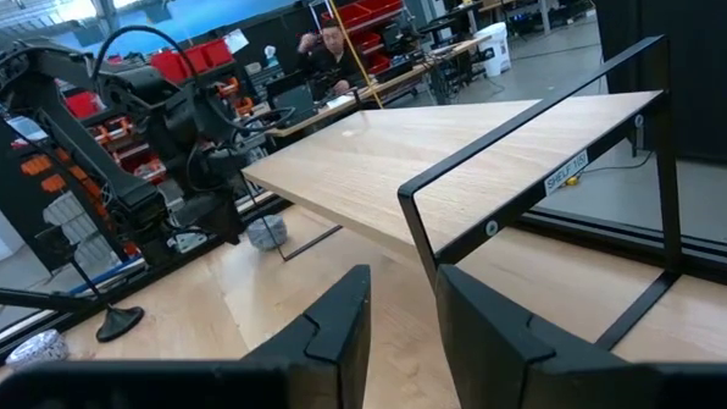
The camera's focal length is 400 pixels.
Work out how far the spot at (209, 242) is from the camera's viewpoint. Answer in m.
Approximately 0.73 metres

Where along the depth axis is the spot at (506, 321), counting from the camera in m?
Approximately 0.07 metres

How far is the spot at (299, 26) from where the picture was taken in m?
Approximately 4.20 metres

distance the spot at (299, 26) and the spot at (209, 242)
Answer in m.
Approximately 4.00 metres

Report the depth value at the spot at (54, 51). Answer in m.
Approximately 0.55 metres

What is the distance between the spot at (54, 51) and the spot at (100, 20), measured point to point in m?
Approximately 3.94 metres

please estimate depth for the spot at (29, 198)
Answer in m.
Approximately 3.36 metres

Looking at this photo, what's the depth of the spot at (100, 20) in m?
Approximately 3.61 metres

